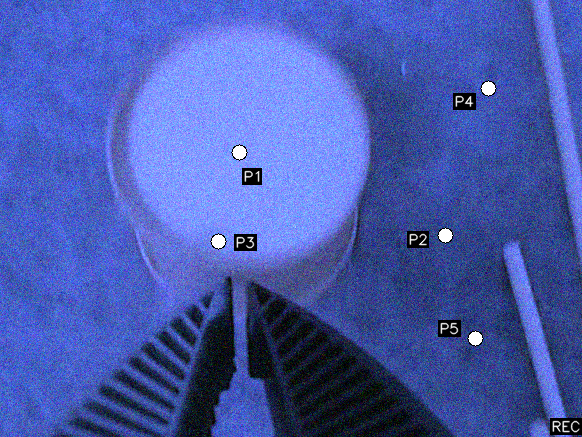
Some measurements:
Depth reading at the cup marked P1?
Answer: Approximately 12.8 centimeters.
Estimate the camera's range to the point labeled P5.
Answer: Approximately 20.4 centimeters.
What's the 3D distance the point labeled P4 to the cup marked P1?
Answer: Approximately 12.6 centimeters.
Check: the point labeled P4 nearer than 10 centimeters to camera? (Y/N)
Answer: N.
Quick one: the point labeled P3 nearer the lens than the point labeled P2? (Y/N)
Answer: Y.
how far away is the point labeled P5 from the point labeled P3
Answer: Approximately 11.6 centimeters.
